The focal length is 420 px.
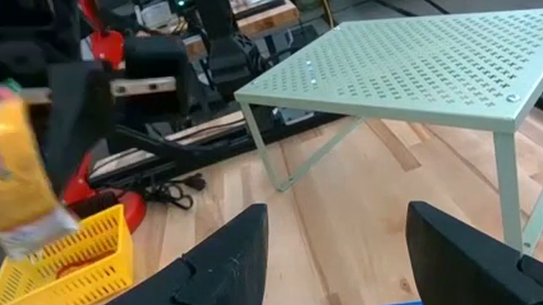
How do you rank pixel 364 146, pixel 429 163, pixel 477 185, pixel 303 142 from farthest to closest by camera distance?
pixel 303 142
pixel 364 146
pixel 429 163
pixel 477 185

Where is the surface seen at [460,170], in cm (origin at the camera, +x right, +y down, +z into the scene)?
(22.8, 2.1, 48.3)

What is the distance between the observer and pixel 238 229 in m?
0.089

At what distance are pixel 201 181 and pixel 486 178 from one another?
0.403m

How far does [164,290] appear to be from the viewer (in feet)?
0.210

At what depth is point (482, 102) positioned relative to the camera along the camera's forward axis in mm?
309

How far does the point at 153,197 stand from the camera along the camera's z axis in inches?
25.87

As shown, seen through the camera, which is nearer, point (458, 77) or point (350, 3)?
point (458, 77)

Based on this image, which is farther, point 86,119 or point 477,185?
point 477,185

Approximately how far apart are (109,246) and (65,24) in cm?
39.2

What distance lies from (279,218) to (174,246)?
14.3cm

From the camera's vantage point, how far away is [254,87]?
0.502m

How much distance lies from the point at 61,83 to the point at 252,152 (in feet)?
1.506

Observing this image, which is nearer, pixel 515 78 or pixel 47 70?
pixel 47 70

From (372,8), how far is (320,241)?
424.0cm

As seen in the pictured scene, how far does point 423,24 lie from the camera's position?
504 mm

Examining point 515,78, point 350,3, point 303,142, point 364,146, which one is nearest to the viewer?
point 515,78

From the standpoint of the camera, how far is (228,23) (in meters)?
0.613

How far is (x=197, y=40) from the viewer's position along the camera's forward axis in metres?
1.594

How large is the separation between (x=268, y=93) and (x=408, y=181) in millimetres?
200

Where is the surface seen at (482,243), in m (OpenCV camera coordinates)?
(0.041, 0.018, 0.078)

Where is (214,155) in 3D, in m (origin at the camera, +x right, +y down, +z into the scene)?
(-0.093, 0.004, 0.706)

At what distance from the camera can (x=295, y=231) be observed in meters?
0.494
